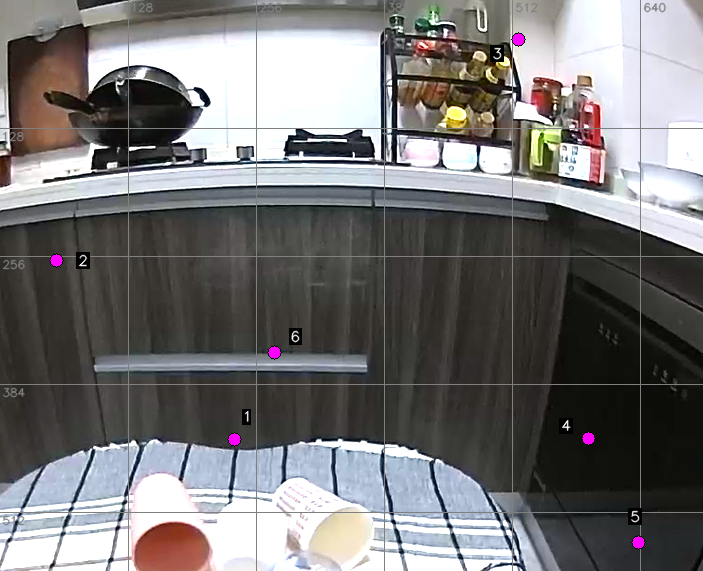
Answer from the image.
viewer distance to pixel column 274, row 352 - 116.7 centimeters
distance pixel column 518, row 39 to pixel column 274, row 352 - 112.5 centimeters
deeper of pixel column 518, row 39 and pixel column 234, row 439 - pixel column 518, row 39
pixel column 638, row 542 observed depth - 74.7 centimeters
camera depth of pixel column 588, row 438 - 98.2 centimeters
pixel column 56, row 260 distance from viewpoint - 108.2 centimeters
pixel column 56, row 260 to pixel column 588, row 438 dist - 113.7 centimeters
